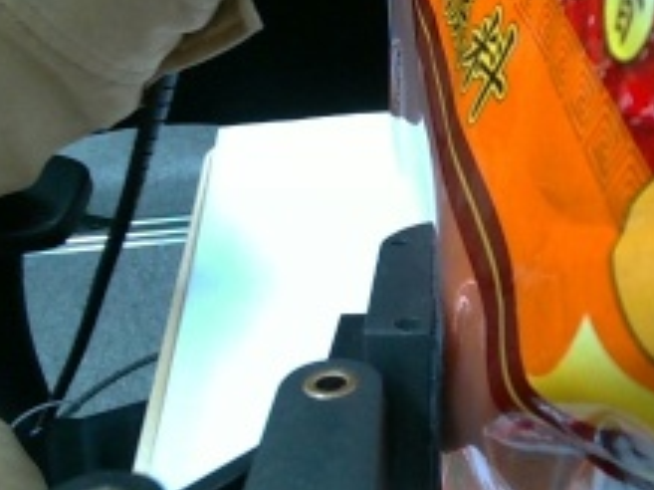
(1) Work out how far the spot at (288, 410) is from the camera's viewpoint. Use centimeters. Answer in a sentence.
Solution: The range from the camera to the spot at (288, 410) is 7.6 centimeters.
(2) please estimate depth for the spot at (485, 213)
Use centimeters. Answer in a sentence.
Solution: From the viewpoint of this photo, the spot at (485, 213) is 7.7 centimeters away.
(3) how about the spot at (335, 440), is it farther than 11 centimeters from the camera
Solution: No.
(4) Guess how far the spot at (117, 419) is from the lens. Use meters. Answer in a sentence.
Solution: The distance between the lens and the spot at (117, 419) is 0.443 meters.
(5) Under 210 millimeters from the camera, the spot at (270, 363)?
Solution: No.
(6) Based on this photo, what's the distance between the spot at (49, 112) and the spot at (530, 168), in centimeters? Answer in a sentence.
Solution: Taking depth into account, the spot at (49, 112) and the spot at (530, 168) are 31.2 centimeters apart.
